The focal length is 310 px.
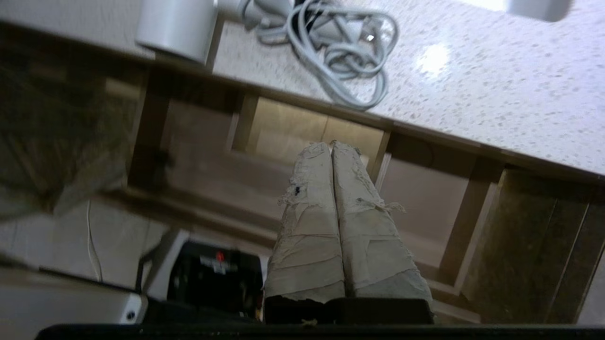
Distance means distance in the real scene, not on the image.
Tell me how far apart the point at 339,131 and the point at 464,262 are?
1.490 ft

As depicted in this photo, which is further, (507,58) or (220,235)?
(220,235)

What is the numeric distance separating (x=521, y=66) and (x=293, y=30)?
0.224 m

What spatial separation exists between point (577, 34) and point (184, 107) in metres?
0.836

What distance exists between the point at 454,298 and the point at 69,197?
1.346 meters

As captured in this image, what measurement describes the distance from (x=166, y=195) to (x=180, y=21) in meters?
0.657

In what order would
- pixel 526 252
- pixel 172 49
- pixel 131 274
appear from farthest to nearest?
pixel 131 274
pixel 526 252
pixel 172 49

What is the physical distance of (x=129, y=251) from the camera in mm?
1130

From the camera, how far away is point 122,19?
0.341 m

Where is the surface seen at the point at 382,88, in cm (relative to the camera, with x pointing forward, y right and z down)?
(31.0, 7.9, -8.5)

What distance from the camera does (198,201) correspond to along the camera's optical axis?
2.802 feet

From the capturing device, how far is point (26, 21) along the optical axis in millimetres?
356

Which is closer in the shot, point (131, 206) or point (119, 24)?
point (119, 24)

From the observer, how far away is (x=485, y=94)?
0.300m

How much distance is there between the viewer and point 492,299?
0.769 metres

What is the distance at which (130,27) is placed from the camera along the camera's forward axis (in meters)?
0.340

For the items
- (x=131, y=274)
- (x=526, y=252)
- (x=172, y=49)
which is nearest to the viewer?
(x=172, y=49)

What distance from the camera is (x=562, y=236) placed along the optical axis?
2.015ft

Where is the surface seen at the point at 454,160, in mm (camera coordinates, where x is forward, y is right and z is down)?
(814, 402, -31)

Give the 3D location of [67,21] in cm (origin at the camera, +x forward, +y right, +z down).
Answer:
(35.0, -27.4, -17.5)

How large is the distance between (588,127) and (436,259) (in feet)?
2.076

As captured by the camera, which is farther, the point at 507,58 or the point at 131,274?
the point at 131,274

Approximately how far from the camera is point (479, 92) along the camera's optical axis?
0.987 ft
